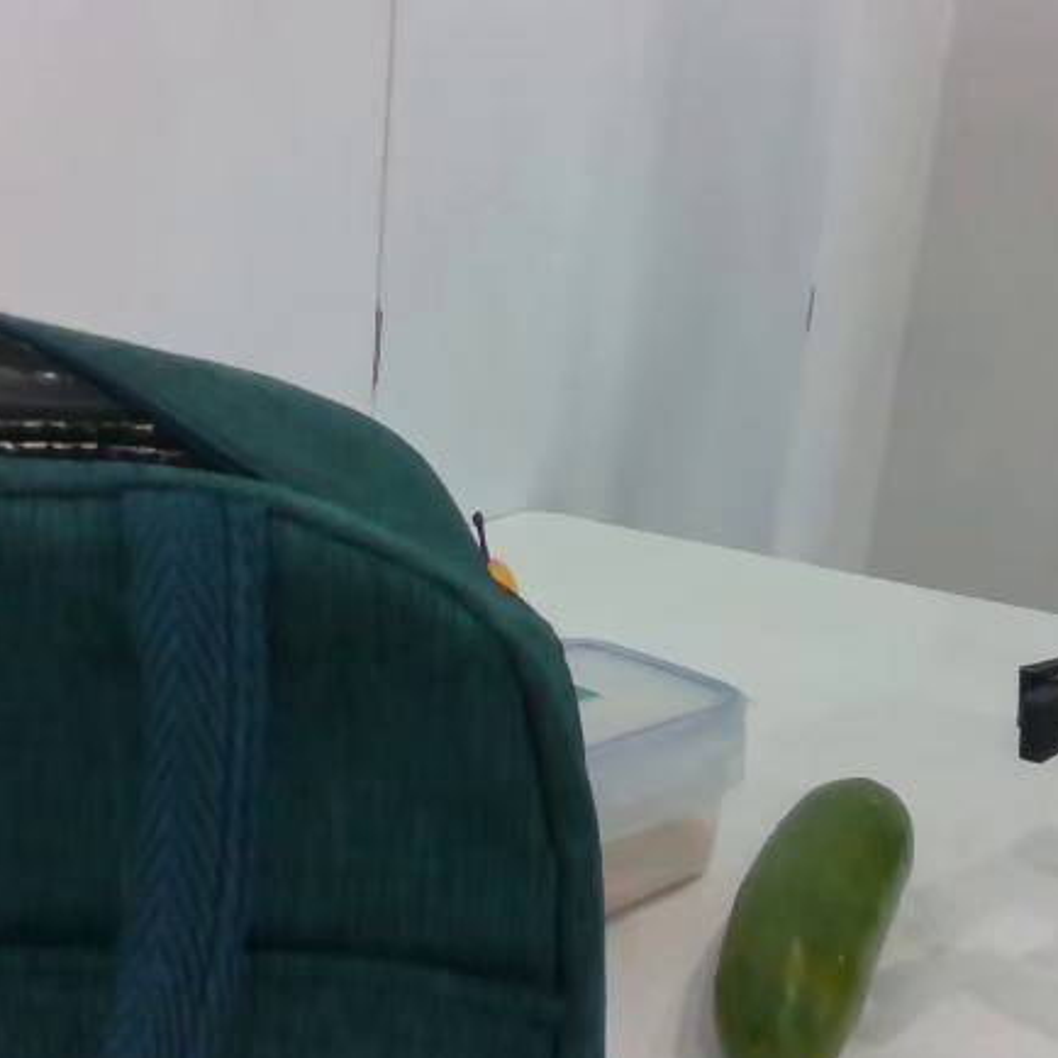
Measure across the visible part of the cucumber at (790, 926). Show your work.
Actual size: about 4.4 cm
Opposite edges: (732, 906), (879, 957)
Size in the image = sqrt((879 - 732)^2 + (957 - 906)^2) = 156 px
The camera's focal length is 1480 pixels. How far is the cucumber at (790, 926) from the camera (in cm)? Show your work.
Depth = focal length * actual size / size in the image = 1480 * 4.4 / 156 = 41.7 cm
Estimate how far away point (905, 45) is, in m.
1.468
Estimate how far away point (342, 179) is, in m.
0.767
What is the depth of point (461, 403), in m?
0.918
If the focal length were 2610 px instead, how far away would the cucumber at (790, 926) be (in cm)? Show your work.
Depth = focal length * actual size / size in the image = 2610 * 4.4 / 156 = 73.6 cm
